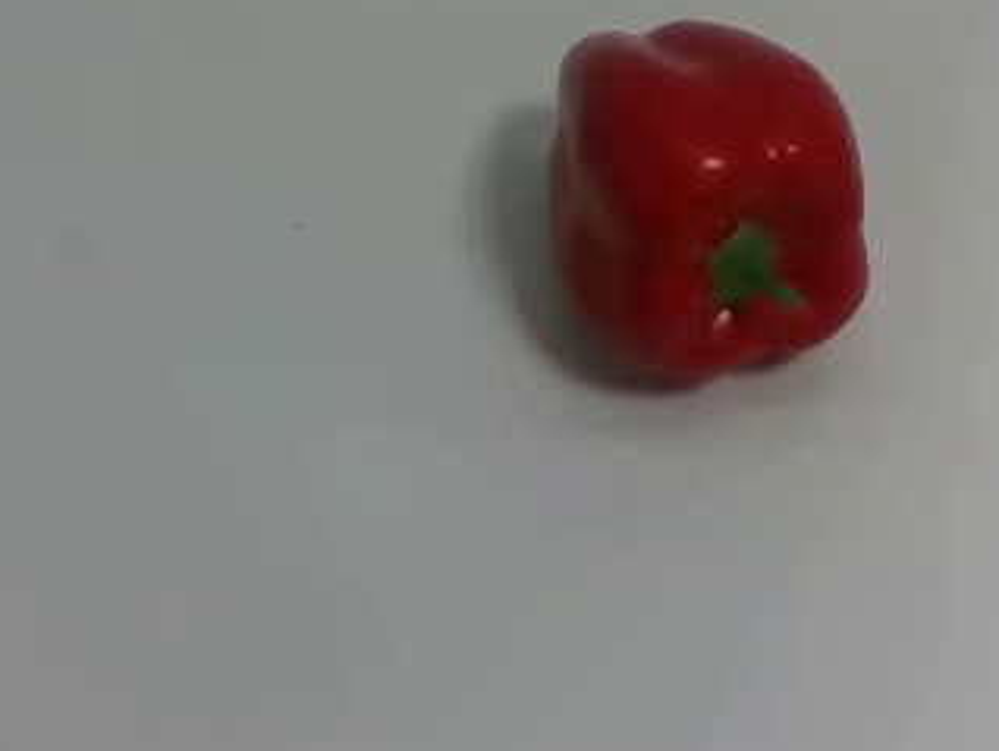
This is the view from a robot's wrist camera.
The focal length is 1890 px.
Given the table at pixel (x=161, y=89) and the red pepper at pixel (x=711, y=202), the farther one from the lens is the table.
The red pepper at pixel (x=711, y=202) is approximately 0.072m in width.
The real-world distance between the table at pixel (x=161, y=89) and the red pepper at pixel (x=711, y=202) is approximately 0.169m.
